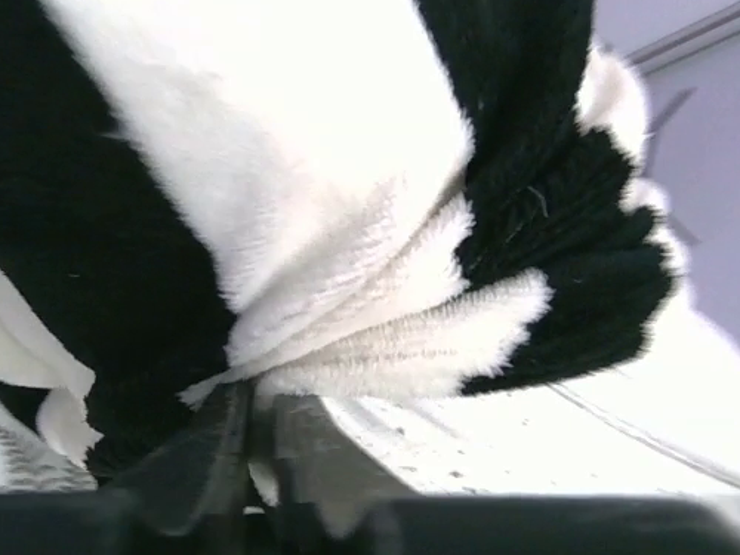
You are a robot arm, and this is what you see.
**Question:** Tell me the distance between the surface at (351, 39) and the surface at (98, 347). (in mm)
**Answer:** 75

**Question:** Who is nearer to the camera, the surface at (702, 277) or the surface at (126, 290)?
**Answer:** surface at (126, 290)

**Question:** How much farther away does the surface at (564, 267) sit than the surface at (351, 39)? (in mm)
**Answer:** 30

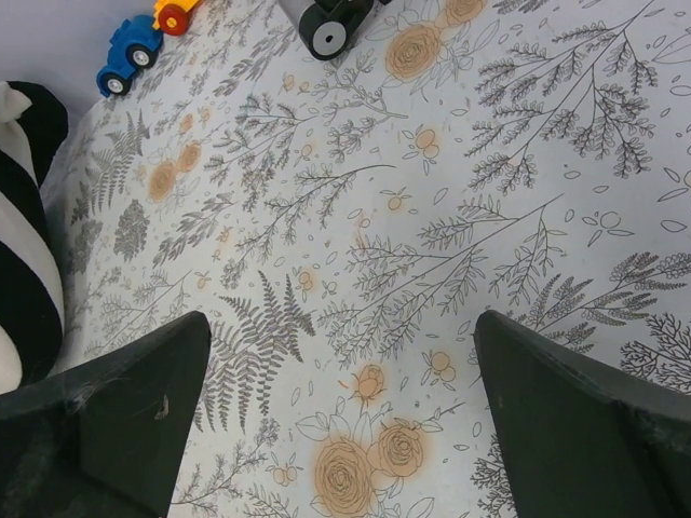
**Question:** Tell me the distance between the surface at (522, 339) and the surface at (168, 457). (in mm)
**Answer:** 92

**Question:** Who is nearer to the camera, the surface at (539, 397) or the surface at (407, 450)?
**Answer:** surface at (539, 397)

**Question:** How much farther away does the surface at (168, 457) sit than the surface at (109, 424)? (in mm)
**Answer:** 28

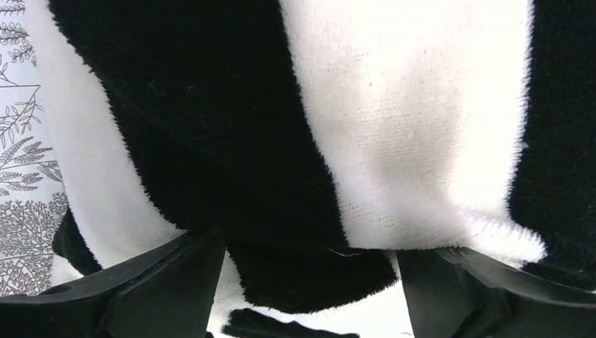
**Question:** Tell me the distance between the surface at (569, 138) and the surface at (18, 158). (in mm)
**Answer:** 314

**Question:** Who is nearer to the camera, the surface at (18, 158) or the surface at (569, 138)?
**Answer:** surface at (569, 138)

**Question:** How much farther away does the surface at (31, 268) sit than the surface at (570, 135)? (in mm)
**Answer:** 155

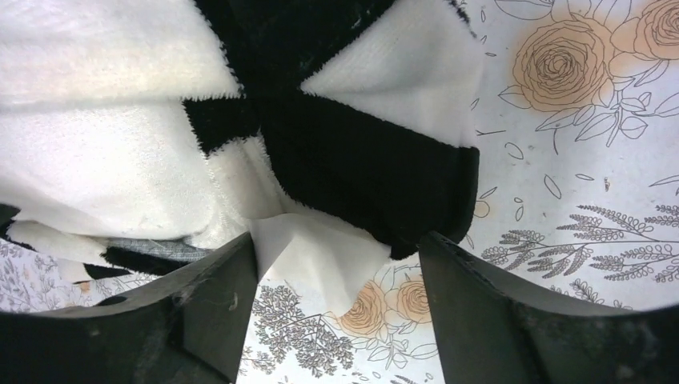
**Question:** Tell me the distance between the surface at (615, 70) and the surface at (603, 62). (in mm)
**Answer:** 6

**Question:** Who is nearer to the camera, the surface at (277, 322) or the surface at (603, 62)?
**Answer:** surface at (603, 62)

**Question:** How much farther away does the surface at (615, 70) sit than the surface at (102, 81)? (in mm)
**Answer:** 44

